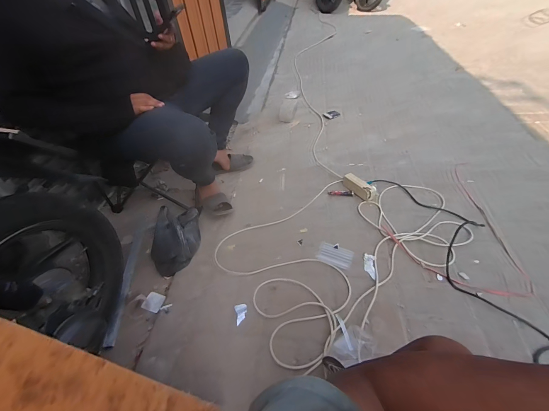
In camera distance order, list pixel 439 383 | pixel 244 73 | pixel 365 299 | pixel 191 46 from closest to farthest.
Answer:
1. pixel 439 383
2. pixel 365 299
3. pixel 244 73
4. pixel 191 46

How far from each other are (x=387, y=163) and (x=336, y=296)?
77.9 cm

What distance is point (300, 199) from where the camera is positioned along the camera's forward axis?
1218mm

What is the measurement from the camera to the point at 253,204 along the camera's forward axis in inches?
48.45

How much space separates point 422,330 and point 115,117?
123.6cm

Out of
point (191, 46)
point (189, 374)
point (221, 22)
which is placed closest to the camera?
point (189, 374)

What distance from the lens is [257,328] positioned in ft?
2.703

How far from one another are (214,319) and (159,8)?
1579 mm

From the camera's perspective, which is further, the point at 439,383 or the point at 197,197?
the point at 197,197

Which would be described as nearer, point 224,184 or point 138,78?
point 138,78

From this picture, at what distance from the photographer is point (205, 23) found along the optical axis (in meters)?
1.902

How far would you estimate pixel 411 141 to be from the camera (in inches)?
63.96

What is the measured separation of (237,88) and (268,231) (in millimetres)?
677

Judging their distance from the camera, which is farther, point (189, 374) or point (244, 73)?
point (244, 73)

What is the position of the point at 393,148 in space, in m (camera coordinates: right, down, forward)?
(0.647, -0.312, 1.425)

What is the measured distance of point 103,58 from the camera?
2.807 feet

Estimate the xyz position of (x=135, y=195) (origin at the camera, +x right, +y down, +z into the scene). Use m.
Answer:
(-0.700, -0.050, 1.327)

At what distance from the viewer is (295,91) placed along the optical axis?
207.6 cm

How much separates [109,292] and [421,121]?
1.852 metres

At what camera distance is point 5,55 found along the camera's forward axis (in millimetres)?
733

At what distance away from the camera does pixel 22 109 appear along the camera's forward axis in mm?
787

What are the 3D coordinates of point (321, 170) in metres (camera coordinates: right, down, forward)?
(0.238, -0.177, 1.314)

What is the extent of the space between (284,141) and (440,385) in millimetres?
1419
